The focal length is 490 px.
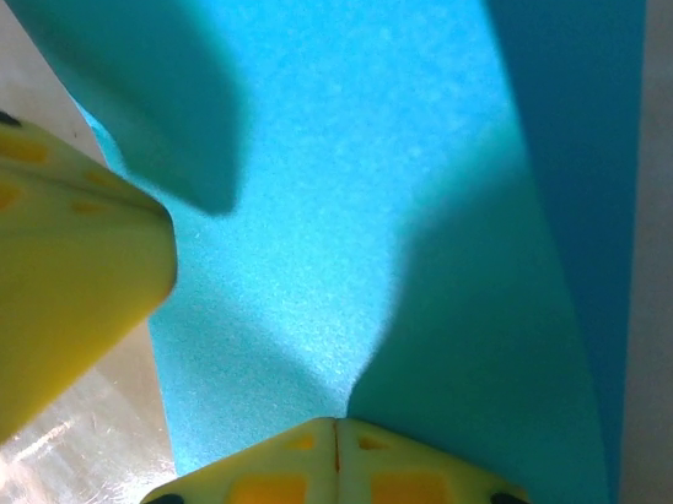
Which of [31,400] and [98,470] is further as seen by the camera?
[98,470]

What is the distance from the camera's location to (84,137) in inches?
4.33

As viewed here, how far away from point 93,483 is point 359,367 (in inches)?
4.91

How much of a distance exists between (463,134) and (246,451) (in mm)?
58

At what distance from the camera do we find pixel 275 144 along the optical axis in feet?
0.26

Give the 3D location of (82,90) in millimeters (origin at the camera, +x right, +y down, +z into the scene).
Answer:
(-55, -35, 105)

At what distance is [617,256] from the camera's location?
2.38 inches

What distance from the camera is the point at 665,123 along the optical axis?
0.06 m

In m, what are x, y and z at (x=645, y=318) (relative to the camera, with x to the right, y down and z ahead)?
(0.039, 0.008, 0.061)

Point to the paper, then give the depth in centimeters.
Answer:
(344, 207), 7.7 centimeters

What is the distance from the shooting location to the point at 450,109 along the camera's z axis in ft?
0.21

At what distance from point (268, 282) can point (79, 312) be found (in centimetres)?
3.2

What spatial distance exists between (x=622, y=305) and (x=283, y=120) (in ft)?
0.18

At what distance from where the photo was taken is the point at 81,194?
2.86 inches

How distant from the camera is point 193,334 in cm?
10.6

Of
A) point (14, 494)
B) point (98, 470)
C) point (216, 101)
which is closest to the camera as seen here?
point (216, 101)

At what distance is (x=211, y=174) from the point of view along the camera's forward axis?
8.9 cm

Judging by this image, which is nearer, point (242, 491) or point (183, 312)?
point (242, 491)
